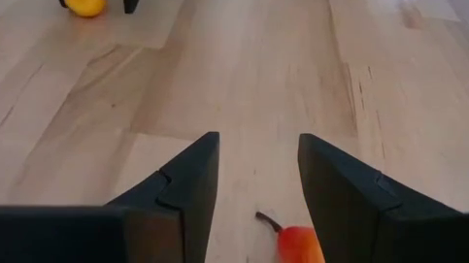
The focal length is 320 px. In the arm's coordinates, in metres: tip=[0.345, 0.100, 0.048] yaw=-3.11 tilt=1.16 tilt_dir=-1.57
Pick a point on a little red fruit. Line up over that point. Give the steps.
Little red fruit: pixel (301, 245)
Going straight down, the gripper lands at: (246, 223)
Error right in the image ≈ 0.019 m
Error up in the image ≈ -0.019 m
Image right, in the arm's axes = (cos(yaw), sin(yaw)) = (cos(-3.11), sin(-3.11)) = (-1.000, -0.032)
Image up, in the arm's axes = (-sin(yaw), cos(yaw)) = (0.032, -1.000)
Move = error right × image right + error up × image up = 0.019 × (-1.000, -0.032) + (-0.019) × (0.032, -1.000) = (-0.020, 0.018) m
New position = tip + move = (0.345, 0.100) + (-0.020, 0.018) = (0.325, 0.118) m
Length of the move = √((-0.020)² + 0.018²) = 0.027 m
Already lined up (within 0.02 m)? 0.027 ≥ 0.02, so no
